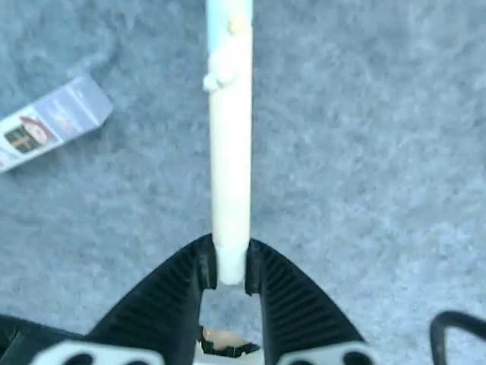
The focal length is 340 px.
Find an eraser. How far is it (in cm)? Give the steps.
Location: (45, 125)
Edges: (35, 101), (59, 145)
Apparent size = √((59 − 35)² + (145 − 101)²) = 50 px
Real size ≈ 1.7 cm
Distance from the camera = focal length × real size ÷ apparent size = 340 × 1.7 ÷ 50 = 11.6 cm
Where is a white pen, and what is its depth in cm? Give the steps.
Location: (229, 145)
Edges: (210, 142), (251, 142)
Apparent size = 251 − 210 = 41 px
Real size ≈ 1.3 cm
Distance from the camera = focal length × real size ÷ apparent size = 340 × 1.3 ÷ 41 = 10.8 cm
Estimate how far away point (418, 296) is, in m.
0.185
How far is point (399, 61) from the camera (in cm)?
11.3
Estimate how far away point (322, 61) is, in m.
0.115
